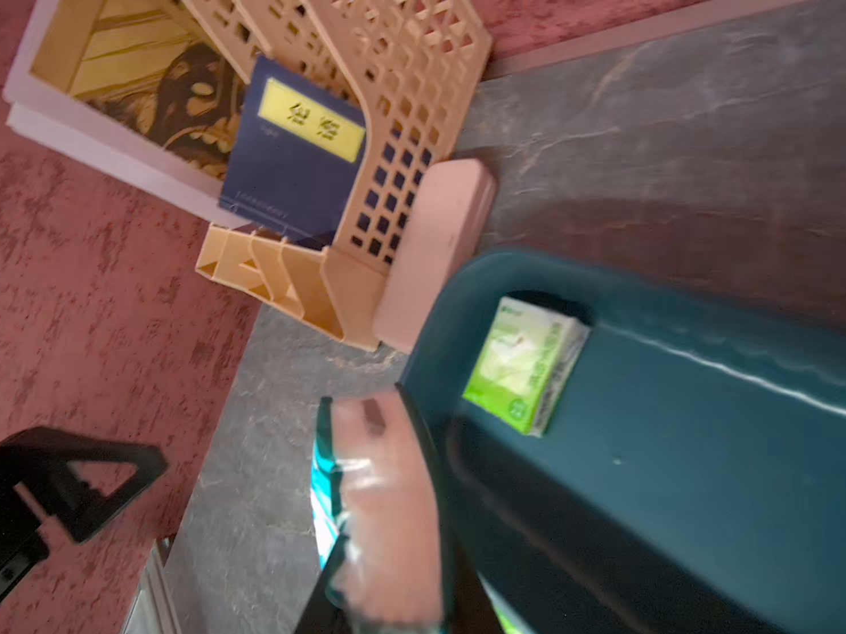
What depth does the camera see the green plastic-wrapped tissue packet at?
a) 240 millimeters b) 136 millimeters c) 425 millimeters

a

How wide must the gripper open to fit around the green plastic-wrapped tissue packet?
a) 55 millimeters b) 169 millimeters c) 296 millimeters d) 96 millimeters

a

